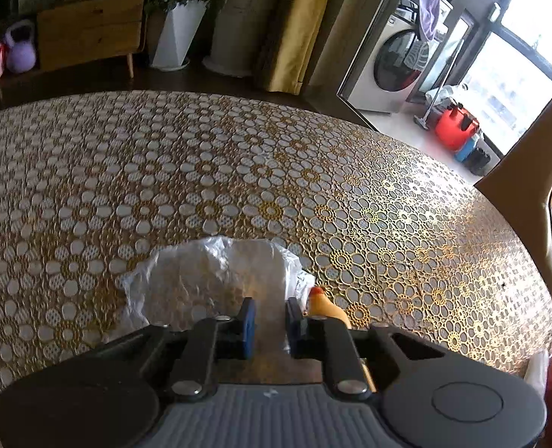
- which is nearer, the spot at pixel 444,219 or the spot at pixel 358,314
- The spot at pixel 358,314
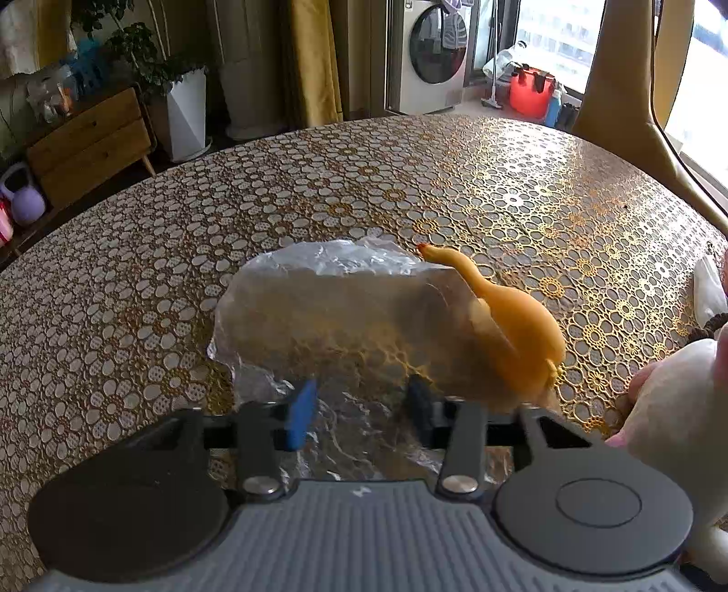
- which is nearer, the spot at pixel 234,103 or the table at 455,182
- The table at 455,182
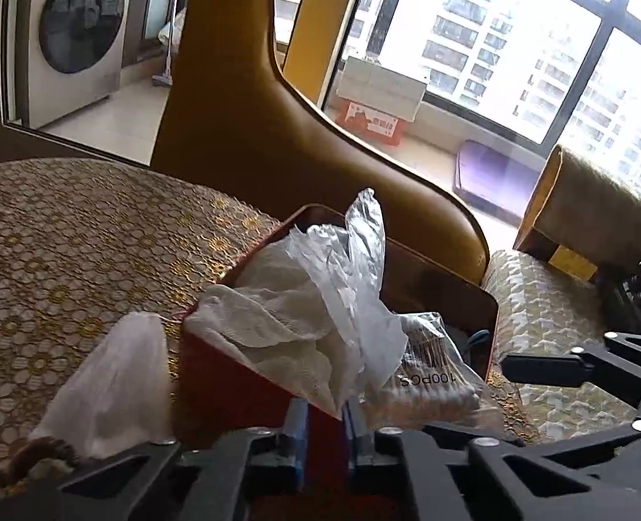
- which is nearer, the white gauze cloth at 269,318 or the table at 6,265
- The white gauze cloth
